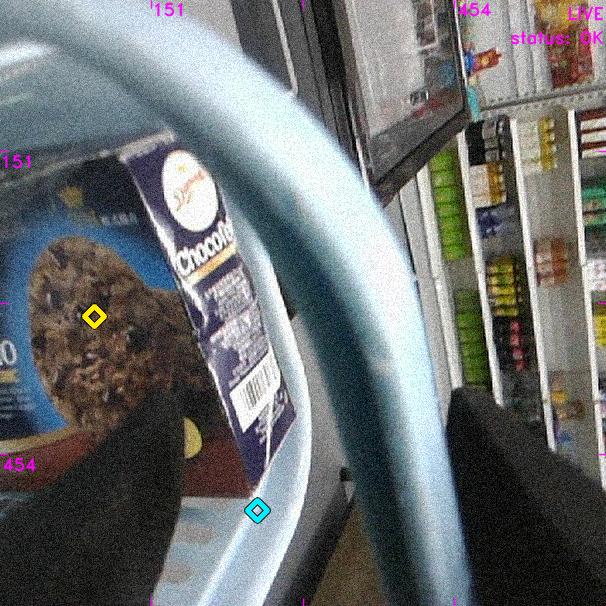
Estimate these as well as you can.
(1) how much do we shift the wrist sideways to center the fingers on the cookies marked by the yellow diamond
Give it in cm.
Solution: For the cookies marked by the yellow diamond: 6.9 centimeters to the left.
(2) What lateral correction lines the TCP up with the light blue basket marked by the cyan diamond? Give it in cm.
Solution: 2.1 centimeters to the left or so.
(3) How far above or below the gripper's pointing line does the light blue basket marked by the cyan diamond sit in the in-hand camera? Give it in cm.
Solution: Jog 10.0 centimeters down.
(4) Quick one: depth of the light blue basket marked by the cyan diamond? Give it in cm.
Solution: Close to 24.0 centimeters.
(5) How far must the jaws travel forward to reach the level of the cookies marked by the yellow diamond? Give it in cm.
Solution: 7.8 centimeters ahead.
